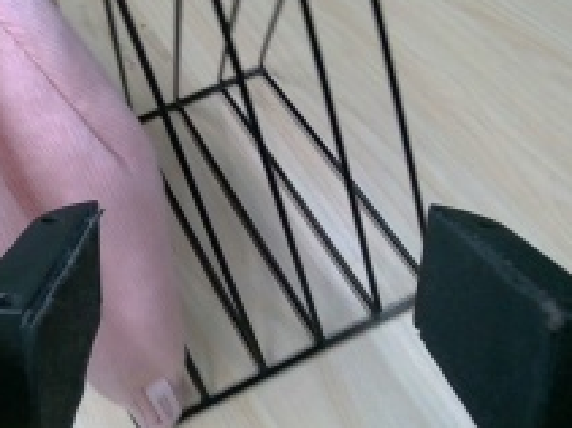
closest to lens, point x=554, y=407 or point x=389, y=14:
point x=554, y=407
